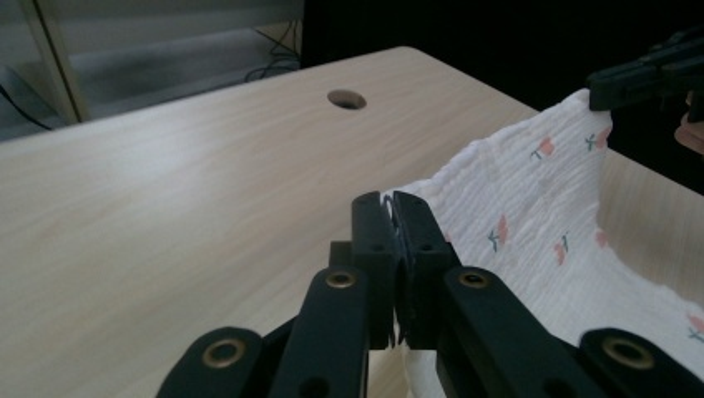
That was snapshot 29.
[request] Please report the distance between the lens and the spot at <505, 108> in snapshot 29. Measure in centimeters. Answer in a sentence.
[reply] The camera is 52.0 centimetres from the spot at <505, 108> in snapshot 29.
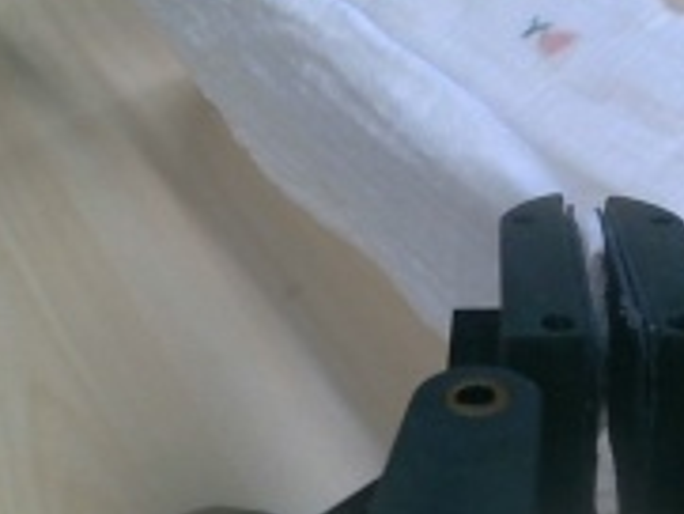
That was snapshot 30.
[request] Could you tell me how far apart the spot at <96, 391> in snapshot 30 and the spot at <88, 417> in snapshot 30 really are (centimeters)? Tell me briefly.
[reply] Around 0.9 centimetres.
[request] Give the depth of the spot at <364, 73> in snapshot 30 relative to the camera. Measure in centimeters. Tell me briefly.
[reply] About 17.3 centimetres.
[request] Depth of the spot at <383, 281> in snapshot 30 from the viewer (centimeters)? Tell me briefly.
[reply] 26.3 centimetres, roughly.
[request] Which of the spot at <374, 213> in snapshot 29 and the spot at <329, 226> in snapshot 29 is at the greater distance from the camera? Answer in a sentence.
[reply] I'd go with the spot at <329, 226> in snapshot 29.
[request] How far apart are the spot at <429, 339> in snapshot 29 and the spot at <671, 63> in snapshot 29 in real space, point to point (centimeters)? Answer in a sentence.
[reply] It's about 31.1 centimetres.
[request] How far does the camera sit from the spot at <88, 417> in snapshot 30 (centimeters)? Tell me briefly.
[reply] Approximately 25.9 centimetres.
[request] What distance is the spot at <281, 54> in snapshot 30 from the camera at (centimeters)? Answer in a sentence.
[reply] It's about 19.4 centimetres away.
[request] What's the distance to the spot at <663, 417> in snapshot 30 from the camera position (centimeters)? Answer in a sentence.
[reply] It's 7.3 centimetres away.
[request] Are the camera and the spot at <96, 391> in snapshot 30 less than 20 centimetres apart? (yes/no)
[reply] No.
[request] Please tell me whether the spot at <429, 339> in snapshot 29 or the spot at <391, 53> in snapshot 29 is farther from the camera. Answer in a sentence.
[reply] That's the spot at <391, 53> in snapshot 29.
